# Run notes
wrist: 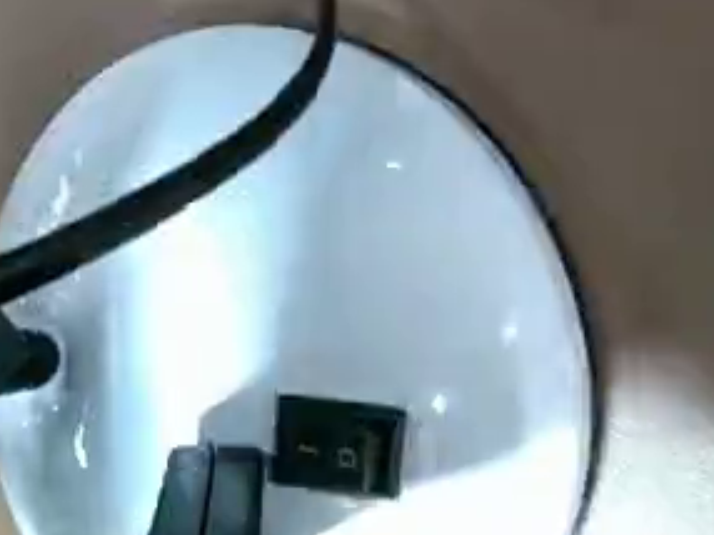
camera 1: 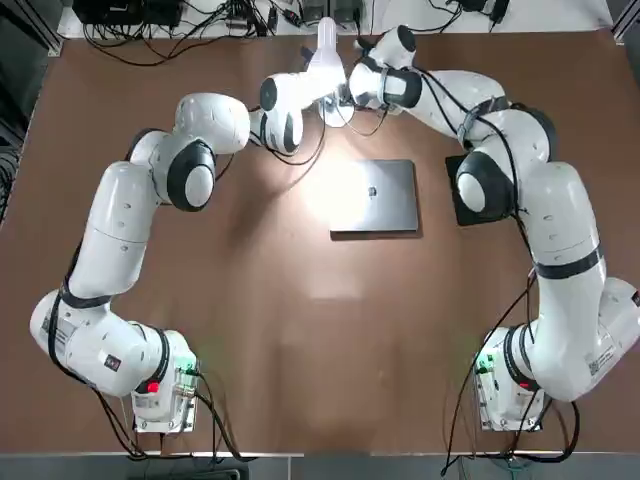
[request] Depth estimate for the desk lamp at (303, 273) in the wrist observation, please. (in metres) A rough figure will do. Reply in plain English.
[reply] Looking through the camera, the desk lamp at (303, 273) in the wrist observation is about 0.18 metres away.
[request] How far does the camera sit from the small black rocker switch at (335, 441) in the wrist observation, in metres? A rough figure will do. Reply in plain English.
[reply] From the lens, the small black rocker switch at (335, 441) in the wrist observation is about 0.18 metres away.
